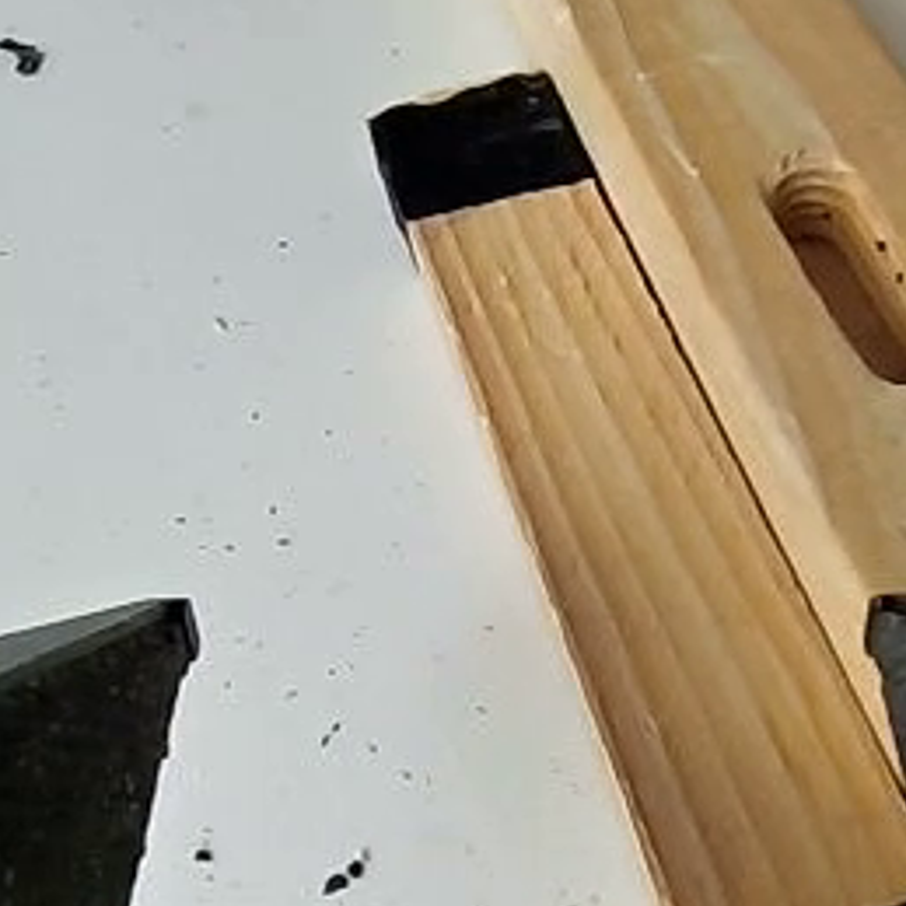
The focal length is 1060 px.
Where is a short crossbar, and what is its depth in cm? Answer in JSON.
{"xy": [634, 487], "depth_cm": 12.3}
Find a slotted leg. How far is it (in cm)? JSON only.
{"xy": [883, 348], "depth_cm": 12.0}
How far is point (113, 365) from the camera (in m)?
0.143
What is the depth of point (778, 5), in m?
0.137
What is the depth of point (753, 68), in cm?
13.3
